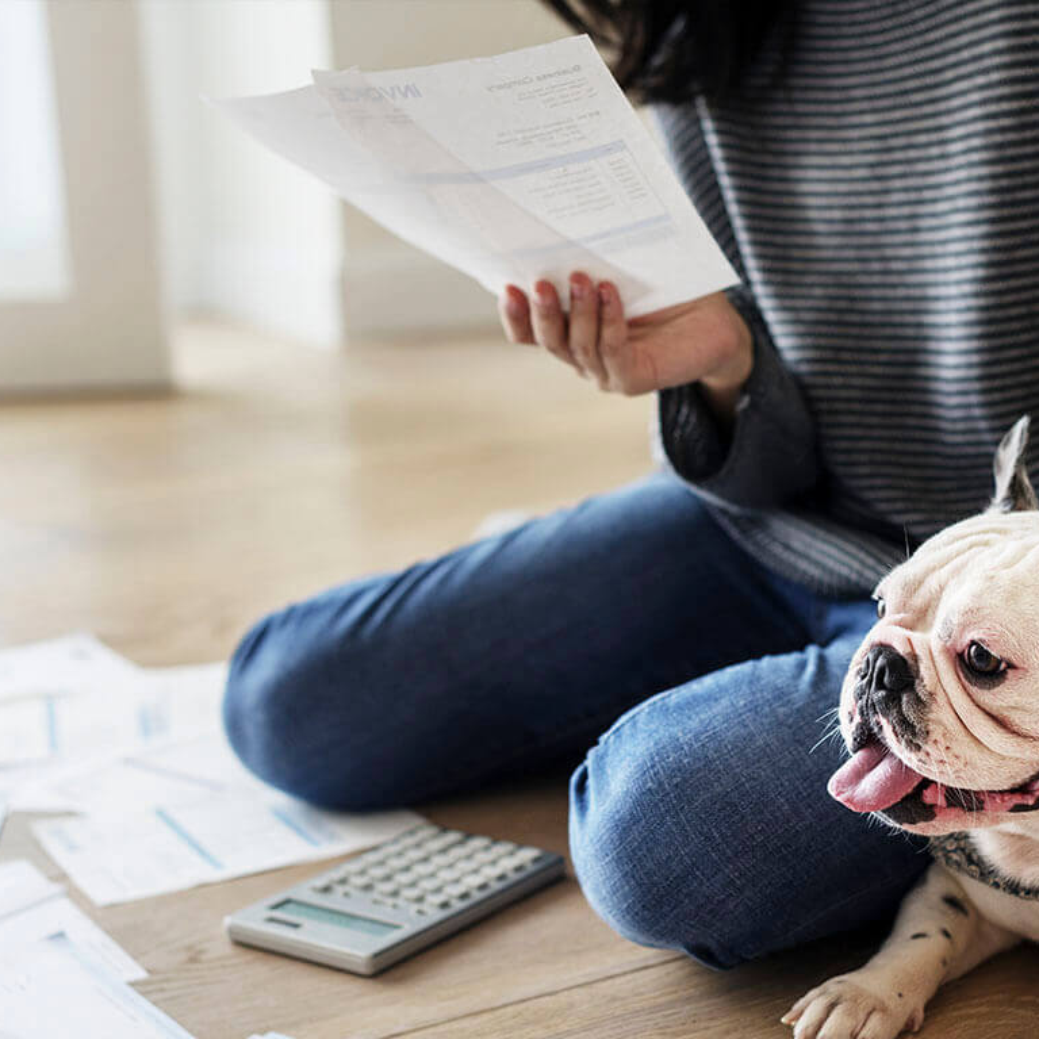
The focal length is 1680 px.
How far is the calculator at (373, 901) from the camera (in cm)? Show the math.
Edge pixels: (225, 929), (564, 861)
Physical size ≈ 26.4 cm
Size in pixels = sqrt((564 - 225)^2 + (929 - 861)^2) = 346 px
Depth = focal length * physical size / size in pixels = 1680 * 26.4 / 346 = 128.2 cm
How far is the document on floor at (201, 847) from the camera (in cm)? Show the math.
Edge pixels: (61, 871), (414, 817)
Physical size ≈ 30.6 cm
Size in pixels = sqrt((414 - 61)^2 + (871 - 817)^2) = 357 px
Depth = focal length * physical size / size in pixels = 1680 * 30.6 / 357 = 144.0 cm
